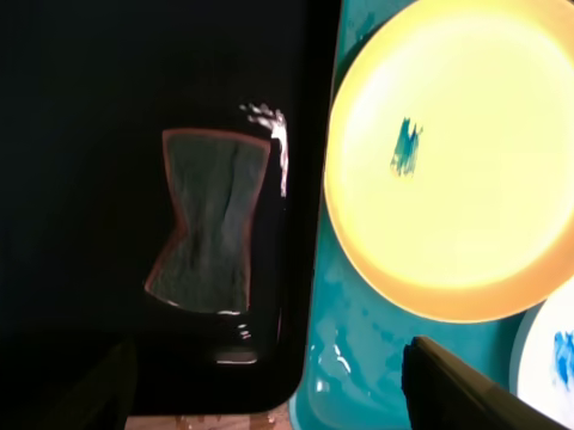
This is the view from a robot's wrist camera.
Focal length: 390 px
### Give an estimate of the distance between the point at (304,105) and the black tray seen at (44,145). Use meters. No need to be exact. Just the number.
0.14

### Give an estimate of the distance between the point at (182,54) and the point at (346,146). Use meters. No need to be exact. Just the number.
0.10

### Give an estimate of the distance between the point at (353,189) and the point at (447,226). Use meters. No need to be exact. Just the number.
0.07

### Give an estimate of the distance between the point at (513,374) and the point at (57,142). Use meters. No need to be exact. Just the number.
0.30

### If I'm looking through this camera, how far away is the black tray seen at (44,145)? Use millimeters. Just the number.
192

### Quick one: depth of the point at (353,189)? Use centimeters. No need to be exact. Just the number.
22

